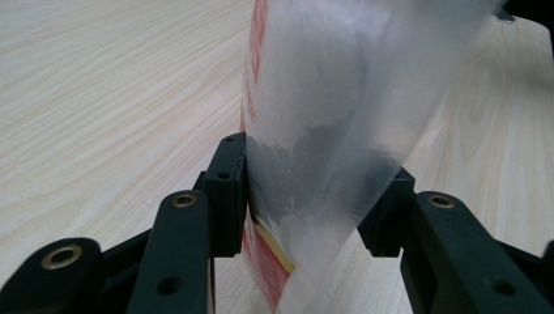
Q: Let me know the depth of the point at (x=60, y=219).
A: Approx. 0.14 m
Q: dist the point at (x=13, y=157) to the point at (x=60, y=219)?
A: Approx. 0.06 m
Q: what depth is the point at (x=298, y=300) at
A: Approx. 0.09 m
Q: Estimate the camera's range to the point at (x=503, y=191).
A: Approx. 0.18 m
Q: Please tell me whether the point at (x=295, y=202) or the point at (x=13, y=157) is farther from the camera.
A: The point at (x=13, y=157)
